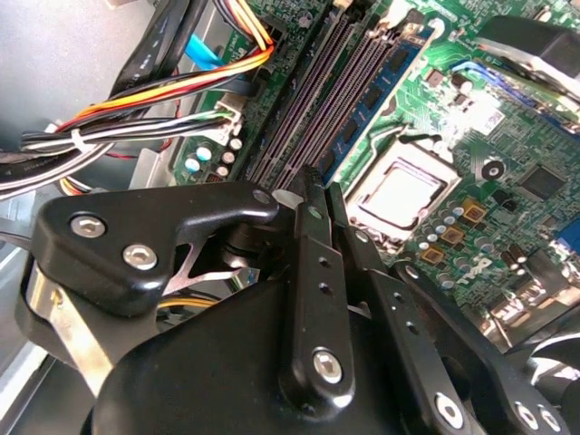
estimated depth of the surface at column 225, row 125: 16.3 cm
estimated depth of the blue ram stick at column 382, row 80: 16.2 cm
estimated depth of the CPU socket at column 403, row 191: 20.0 cm
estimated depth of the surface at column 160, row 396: 5.6 cm
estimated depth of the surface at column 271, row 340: 7.5 cm
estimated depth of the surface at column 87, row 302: 7.1 cm
